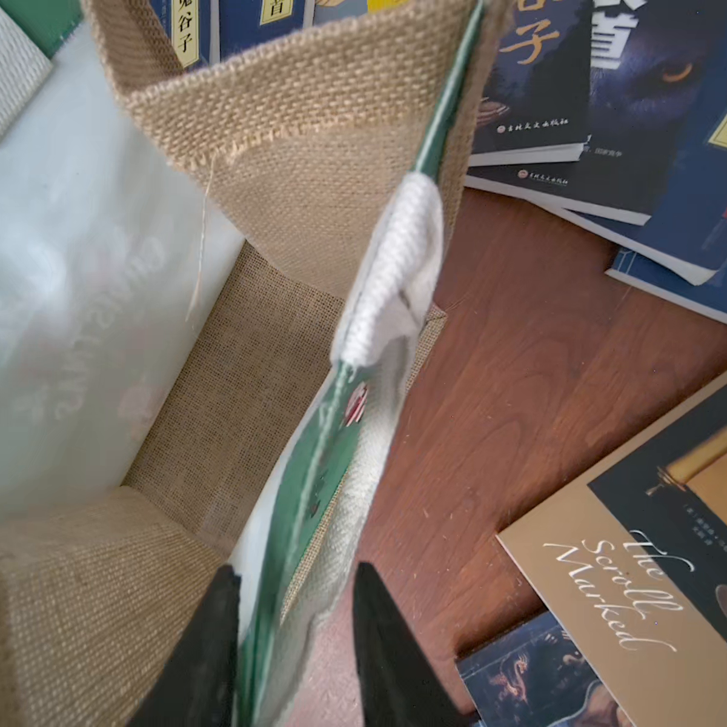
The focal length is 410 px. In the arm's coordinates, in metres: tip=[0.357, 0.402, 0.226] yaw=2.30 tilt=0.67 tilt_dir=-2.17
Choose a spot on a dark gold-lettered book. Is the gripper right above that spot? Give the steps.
Dark gold-lettered book: pixel (708, 561)
Where the gripper would land: (360, 491)
Gap right in the image: about 0.202 m
Gap up in the image: about -0.029 m
Image right, in the arm's axes = (cos(yaw), sin(yaw)) = (cos(2.30), sin(2.30)) = (-0.666, 0.746)
Image up, in the arm's axes = (-sin(yaw), cos(yaw)) = (-0.746, -0.666)
Move = gap right * image right + gap up * image up = 0.202 * (-0.666, 0.746) + (-0.029) * (-0.746, -0.666) = (-0.113, 0.170) m
Target = tip + move = (0.357, 0.402) + (-0.113, 0.170) = (0.244, 0.572) m
Distance to move = sqrt((-0.113)^2 + 0.170^2) = 0.204 m
Lined up (within 0.02 m)? 0.204 >= 0.02, so no
